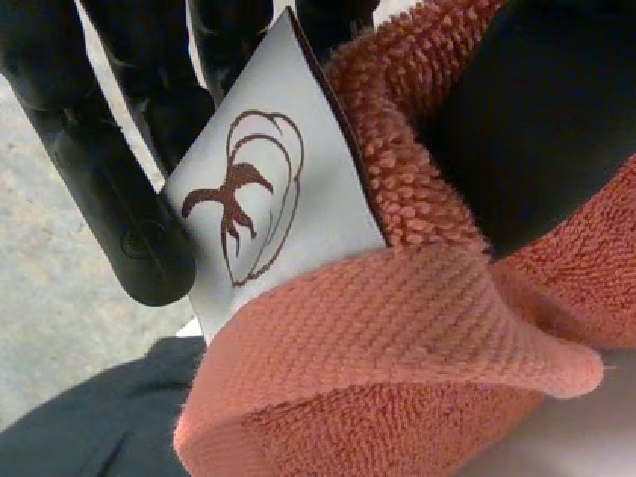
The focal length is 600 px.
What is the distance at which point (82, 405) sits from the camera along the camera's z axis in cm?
34.2

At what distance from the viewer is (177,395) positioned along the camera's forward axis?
0.334 meters

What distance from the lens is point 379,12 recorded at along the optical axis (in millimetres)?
699

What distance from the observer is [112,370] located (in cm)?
37.3

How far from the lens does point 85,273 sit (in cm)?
61.9

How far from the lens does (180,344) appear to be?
350mm

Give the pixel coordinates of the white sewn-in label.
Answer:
(246, 200)

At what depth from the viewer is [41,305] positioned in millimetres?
607

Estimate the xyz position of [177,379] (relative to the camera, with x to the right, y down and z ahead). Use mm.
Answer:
(-81, 82, 339)

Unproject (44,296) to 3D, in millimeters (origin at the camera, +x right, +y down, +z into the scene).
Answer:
(-282, 60, 607)

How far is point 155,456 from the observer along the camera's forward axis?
0.955 ft
